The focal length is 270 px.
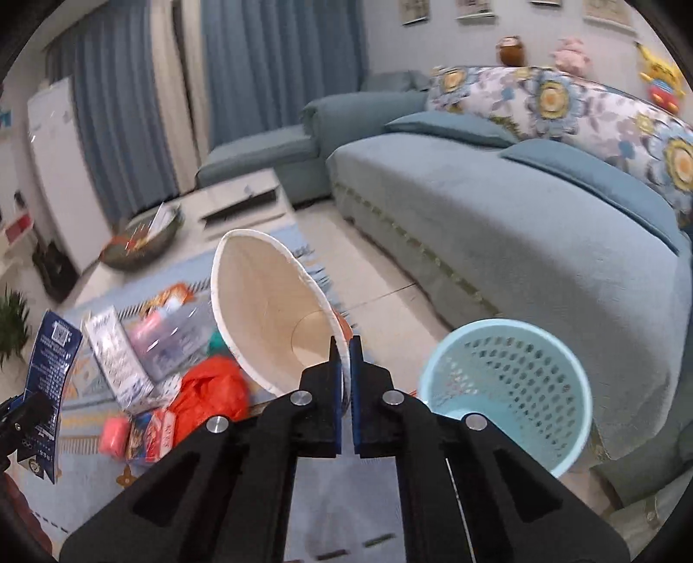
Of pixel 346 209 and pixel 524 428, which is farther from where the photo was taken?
pixel 346 209

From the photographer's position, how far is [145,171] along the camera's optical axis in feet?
5.769

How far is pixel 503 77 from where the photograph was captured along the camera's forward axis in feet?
2.450

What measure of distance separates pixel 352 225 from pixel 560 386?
3.916 feet

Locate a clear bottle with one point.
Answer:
[173, 334]

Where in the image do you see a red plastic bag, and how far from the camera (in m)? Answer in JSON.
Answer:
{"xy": [208, 390], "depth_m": 0.227}

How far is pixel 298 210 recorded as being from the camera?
1619 mm

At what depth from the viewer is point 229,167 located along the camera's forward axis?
126.2cm

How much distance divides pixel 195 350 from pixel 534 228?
62.3 centimetres

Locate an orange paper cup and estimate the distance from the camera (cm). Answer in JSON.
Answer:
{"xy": [269, 303], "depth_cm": 13.9}

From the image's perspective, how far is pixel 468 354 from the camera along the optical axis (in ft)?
1.328

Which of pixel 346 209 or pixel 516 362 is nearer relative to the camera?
pixel 516 362

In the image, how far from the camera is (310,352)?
14.4 cm

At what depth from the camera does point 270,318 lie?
14.0 centimetres

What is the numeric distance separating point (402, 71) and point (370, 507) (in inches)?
89.84

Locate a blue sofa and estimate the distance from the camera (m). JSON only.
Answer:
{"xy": [520, 225], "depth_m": 0.445}

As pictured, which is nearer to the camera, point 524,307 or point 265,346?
point 265,346

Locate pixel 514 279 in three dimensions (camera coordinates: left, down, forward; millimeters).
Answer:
(-349, -4, 479)

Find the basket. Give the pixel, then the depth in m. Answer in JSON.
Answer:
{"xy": [507, 381], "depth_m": 0.418}

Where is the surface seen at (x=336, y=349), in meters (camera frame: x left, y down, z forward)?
(0.004, 0.028, 0.108)

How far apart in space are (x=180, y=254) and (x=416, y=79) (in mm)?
1911

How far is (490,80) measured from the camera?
80.3 cm
